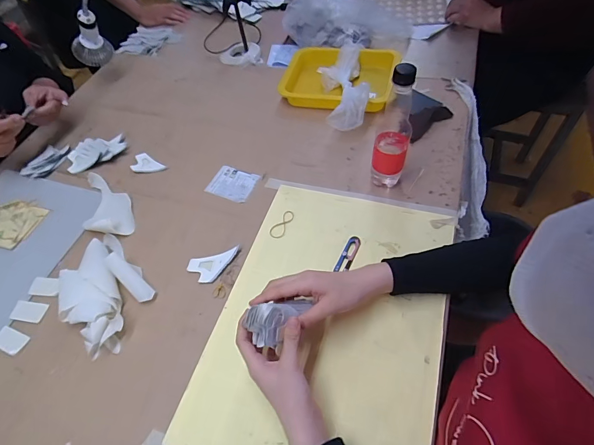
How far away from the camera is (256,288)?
0.548m

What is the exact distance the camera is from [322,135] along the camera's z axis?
72.8cm

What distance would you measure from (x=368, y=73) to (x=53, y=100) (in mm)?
697

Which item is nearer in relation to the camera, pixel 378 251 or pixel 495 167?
pixel 378 251

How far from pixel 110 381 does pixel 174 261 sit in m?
0.194

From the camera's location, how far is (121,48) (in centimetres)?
104.0

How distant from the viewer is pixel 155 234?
62.2 cm

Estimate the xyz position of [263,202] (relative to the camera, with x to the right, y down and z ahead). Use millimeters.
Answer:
(-62, -37, 643)

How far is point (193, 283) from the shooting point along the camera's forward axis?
0.559 metres

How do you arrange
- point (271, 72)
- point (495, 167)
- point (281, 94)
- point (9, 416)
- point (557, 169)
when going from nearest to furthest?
1. point (9, 416)
2. point (281, 94)
3. point (271, 72)
4. point (557, 169)
5. point (495, 167)

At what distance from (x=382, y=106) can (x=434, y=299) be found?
424 millimetres

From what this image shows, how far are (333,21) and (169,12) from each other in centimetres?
57.6

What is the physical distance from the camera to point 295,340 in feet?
1.329

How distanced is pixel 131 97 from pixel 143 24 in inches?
16.89

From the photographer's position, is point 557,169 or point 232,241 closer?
point 232,241

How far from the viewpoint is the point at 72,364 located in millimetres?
506

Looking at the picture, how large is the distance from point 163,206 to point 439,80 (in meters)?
0.654

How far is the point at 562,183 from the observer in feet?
4.584

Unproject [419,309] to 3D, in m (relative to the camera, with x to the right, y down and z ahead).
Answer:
(0.175, 0.125, 0.498)

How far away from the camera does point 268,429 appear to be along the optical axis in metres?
0.434

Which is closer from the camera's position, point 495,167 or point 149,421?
point 149,421

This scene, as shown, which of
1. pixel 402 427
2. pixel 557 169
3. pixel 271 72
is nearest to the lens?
pixel 402 427

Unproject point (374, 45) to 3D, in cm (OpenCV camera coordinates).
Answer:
(20.6, -47.3, 93.0)
